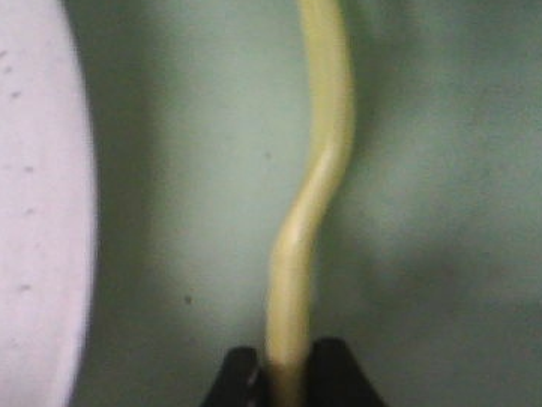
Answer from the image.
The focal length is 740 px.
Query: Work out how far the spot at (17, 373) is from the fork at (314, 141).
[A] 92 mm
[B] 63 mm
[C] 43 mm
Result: [B] 63 mm
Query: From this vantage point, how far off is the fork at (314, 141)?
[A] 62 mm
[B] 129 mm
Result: [B] 129 mm
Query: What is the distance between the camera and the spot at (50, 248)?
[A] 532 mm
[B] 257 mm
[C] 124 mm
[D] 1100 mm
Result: [C] 124 mm
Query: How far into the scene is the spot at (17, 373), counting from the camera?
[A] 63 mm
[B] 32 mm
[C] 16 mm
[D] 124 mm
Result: [D] 124 mm
